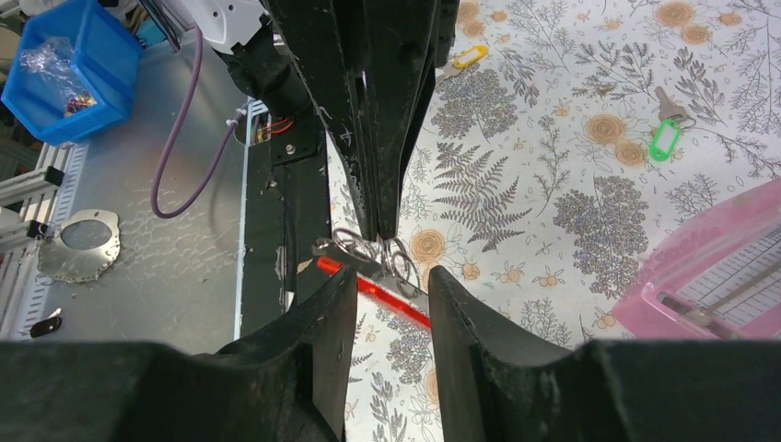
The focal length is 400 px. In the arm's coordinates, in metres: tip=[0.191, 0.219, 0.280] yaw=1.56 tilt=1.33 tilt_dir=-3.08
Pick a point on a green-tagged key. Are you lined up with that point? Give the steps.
Green-tagged key: at (664, 141)
Spot straight below the gripper: (474, 361)
Gap right in the image: about 0.219 m
Gap up in the image: about 0.212 m
Image right, in the arm's axes = (cos(yaw), sin(yaw)) = (cos(1.56), sin(1.56)) = (0.011, 1.000)
Image up, in the arm's axes = (-sin(yaw), cos(yaw)) = (-1.000, 0.011)
Move = gap right * image right + gap up * image up = 0.219 * (0.011, 1.000) + 0.212 * (-1.000, 0.011) = (-0.210, 0.221) m
Target = tip + move = (0.191, 0.219) + (-0.210, 0.221) = (-0.019, 0.440) m
Distance to move = sqrt((-0.210)^2 + 0.221^2) = 0.305 m
Lined up (within 0.02 m)? 0.305 >= 0.02, so no
